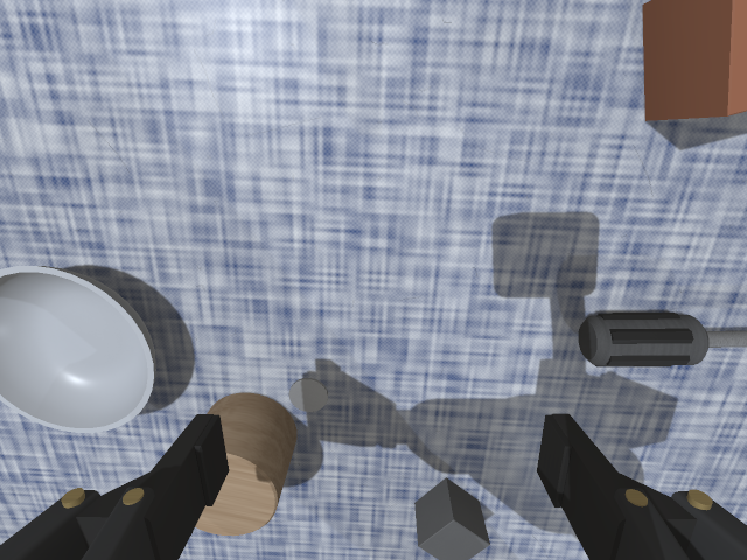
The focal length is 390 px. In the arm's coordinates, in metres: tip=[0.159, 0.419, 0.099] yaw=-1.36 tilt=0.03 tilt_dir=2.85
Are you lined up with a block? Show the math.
Block: at (451, 523)
Going straight down, the gripper lands at: (383, 334)
Error right in the picture ≈ 0.037 m
Error up in the picture ≈ -0.100 m
Picture right, in the arm's axes = (cos(yaw), sin(yaw)) = (cos(-1.36), sin(-1.36)) = (0.209, -0.978)
Picture up, in the arm's axes = (-sin(yaw), cos(yaw)) = (0.978, 0.209)
Move = error right × picture right + error up × picture up = 0.037 × (0.209, -0.978) + (-0.100) × (0.978, 0.209) = (-0.090, -0.057) m
New position = tip + move = (0.159, 0.419) + (-0.090, -0.057) = (0.069, 0.362) m
Distance to move = √((-0.090)² + (-0.057)²) = 0.107 m
Lined up (within 0.02 m)? 0.107 ≥ 0.02, so no
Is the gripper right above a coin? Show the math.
Coin: at (308, 394)
Going straight down, the gripper lands at: (383, 334)
Error right in the picture ≈ -0.041 m
Error up in the picture ≈ -0.036 m
Picture right, in the arm's axes = (cos(yaw), sin(yaw)) = (cos(-1.36), sin(-1.36)) = (0.209, -0.978)
Picture up, in the arm's axes = (-sin(yaw), cos(yaw)) = (0.978, 0.209)
Move = error right × picture right + error up × picture up = -0.041 × (0.209, -0.978) + (-0.036) × (0.978, 0.209) = (-0.044, 0.033) m
New position = tip + move = (0.159, 0.419) + (-0.044, 0.033) = (0.115, 0.452) m
Distance to move = √((-0.044)² + 0.033²) = 0.055 m
Lined up (within 0.02 m)? 0.055 ≥ 0.02, so no
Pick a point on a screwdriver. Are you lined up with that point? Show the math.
Screwdriver: at (650, 340)
Going straight down, the gripper lands at: (383, 334)
Error right in the picture ≈ 0.120 m
Error up in the picture ≈ 0.011 m
Picture right, in the arm's axes = (cos(yaw), sin(yaw)) = (cos(-1.36), sin(-1.36)) = (0.209, -0.978)
Picture up, in the arm's axes = (-sin(yaw), cos(yaw)) = (0.978, 0.209)
Move = error right × picture right + error up × picture up = 0.120 × (0.209, -0.978) + 0.011 × (0.978, 0.209) = (0.036, -0.115) m
New position = tip + move = (0.159, 0.419) + (0.036, -0.115) = (0.195, 0.304) m
Distance to move = √(0.036² + (-0.115)²) = 0.121 m
Lined up (within 0.02 m)? 0.121 ≥ 0.02, so no
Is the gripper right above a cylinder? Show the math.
Cylinder: at (251, 463)
Going straight down, the gripper lands at: (383, 334)
Error right in the picture ≈ -0.060 m
Error up in the picture ≈ -0.042 m
Picture right, in the arm's axes = (cos(yaw), sin(yaw)) = (cos(-1.36), sin(-1.36)) = (0.209, -0.978)
Picture up, in the arm's axes = (-sin(yaw), cos(yaw)) = (0.978, 0.209)
Move = error right × picture right + error up × picture up = -0.060 × (0.209, -0.978) + (-0.042) × (0.978, 0.209) = (-0.054, 0.050) m
New position = tip + move = (0.159, 0.419) + (-0.054, 0.050) = (0.105, 0.469) m
Distance to move = √((-0.054)² + 0.050²) = 0.074 m
Lined up (within 0.02 m)? 0.074 ≥ 0.02, so no
